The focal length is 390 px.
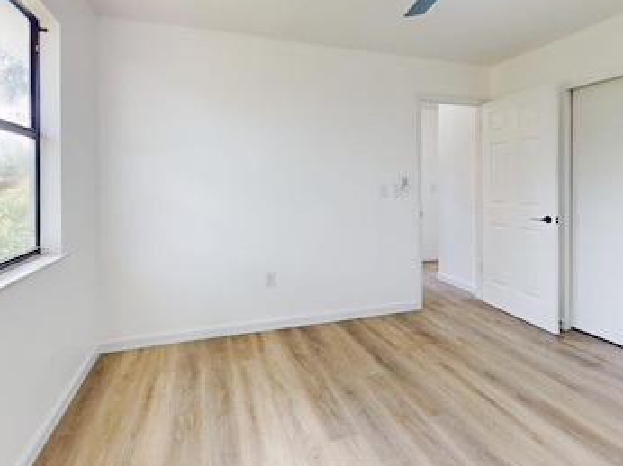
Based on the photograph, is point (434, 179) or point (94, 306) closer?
point (94, 306)

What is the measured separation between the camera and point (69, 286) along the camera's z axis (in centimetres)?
250

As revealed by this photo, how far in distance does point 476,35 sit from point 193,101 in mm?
2265

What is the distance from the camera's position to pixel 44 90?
7.34 feet

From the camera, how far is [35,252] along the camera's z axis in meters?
2.27

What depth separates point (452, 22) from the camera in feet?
8.40

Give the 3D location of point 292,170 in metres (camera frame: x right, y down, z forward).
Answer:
(-0.11, -0.56, 3.29)

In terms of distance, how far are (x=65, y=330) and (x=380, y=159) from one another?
2.49 metres

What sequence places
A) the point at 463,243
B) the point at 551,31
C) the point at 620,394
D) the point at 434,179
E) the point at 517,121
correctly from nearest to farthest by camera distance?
the point at 620,394, the point at 551,31, the point at 517,121, the point at 463,243, the point at 434,179

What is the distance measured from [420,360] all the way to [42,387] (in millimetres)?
2073

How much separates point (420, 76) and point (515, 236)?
171 cm

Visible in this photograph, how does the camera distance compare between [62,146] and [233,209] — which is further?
[233,209]

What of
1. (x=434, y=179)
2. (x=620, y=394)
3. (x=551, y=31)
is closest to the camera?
(x=620, y=394)

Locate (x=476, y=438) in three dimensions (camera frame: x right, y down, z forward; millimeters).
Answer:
(819, 960, 1924)

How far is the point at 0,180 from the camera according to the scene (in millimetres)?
1899

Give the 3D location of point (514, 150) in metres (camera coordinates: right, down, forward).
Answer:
(1.84, -0.76, 3.20)

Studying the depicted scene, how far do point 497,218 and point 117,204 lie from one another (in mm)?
3173

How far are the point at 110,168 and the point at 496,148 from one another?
321cm

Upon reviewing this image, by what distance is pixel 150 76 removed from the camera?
297cm

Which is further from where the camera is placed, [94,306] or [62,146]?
[94,306]

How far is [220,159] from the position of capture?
316 centimetres

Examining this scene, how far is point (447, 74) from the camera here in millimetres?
3473

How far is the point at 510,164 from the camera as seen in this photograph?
3271mm
